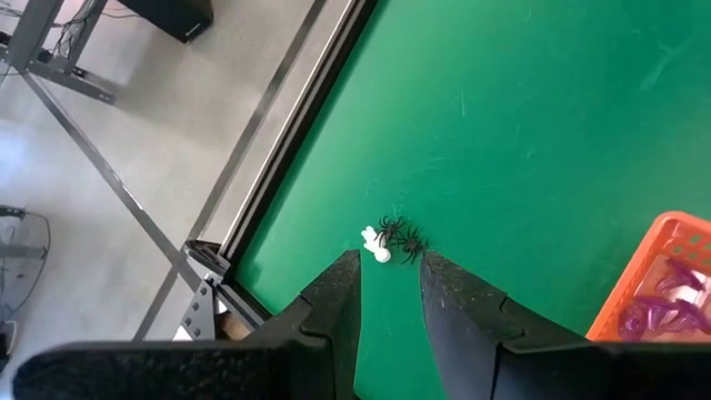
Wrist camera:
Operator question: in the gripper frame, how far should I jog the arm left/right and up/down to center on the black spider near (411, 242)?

The gripper should go 3.6cm right and 8.6cm down.

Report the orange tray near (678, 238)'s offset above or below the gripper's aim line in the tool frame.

The gripper should go 3.3cm down.

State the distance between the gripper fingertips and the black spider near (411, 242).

It's 21.2cm.

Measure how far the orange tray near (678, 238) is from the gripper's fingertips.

The gap is 19.6cm.

